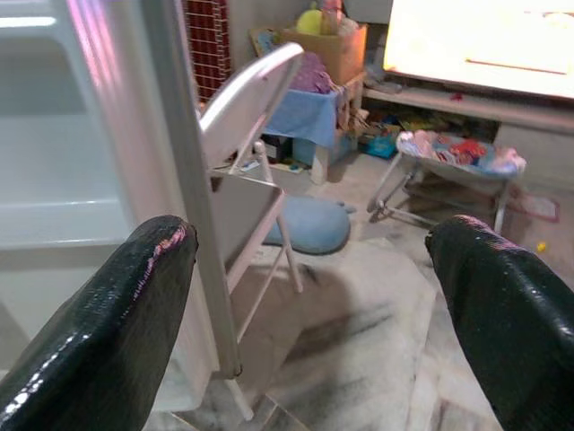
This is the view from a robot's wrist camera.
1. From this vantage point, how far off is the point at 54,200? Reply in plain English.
The distance between the lens and the point at 54,200 is 42.5 centimetres.
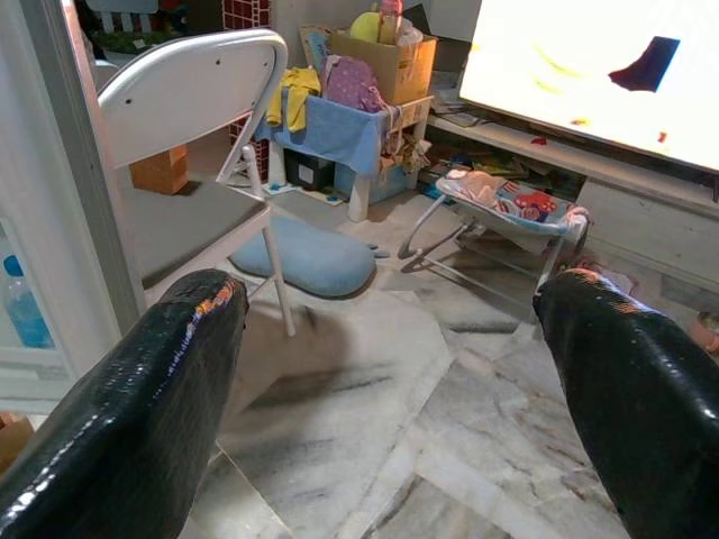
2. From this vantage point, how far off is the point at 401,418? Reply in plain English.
The distance between the lens and the point at 401,418 is 104.2 centimetres.
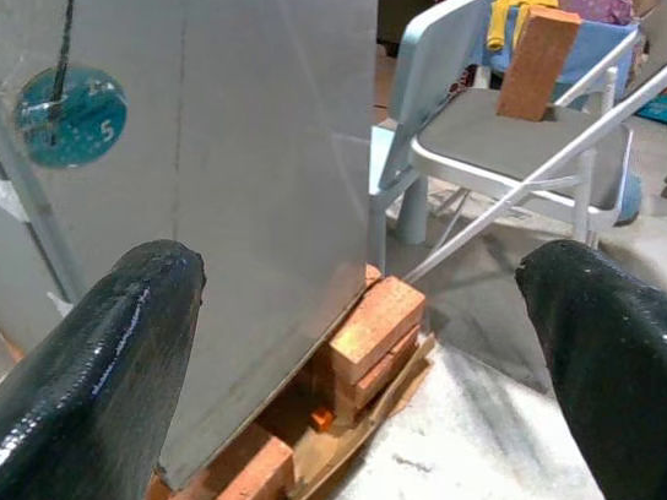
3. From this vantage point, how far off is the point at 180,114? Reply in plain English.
The distance between the lens and the point at 180,114 is 41.0 centimetres.
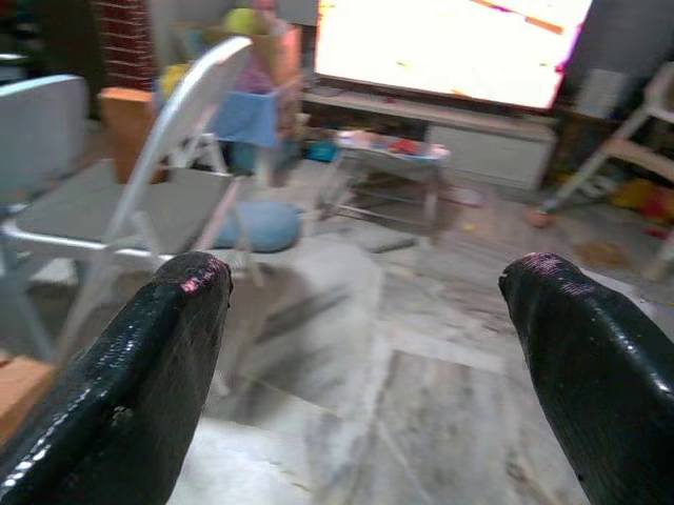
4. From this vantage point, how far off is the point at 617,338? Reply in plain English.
The distance between the lens and the point at 617,338 is 6.4 centimetres.
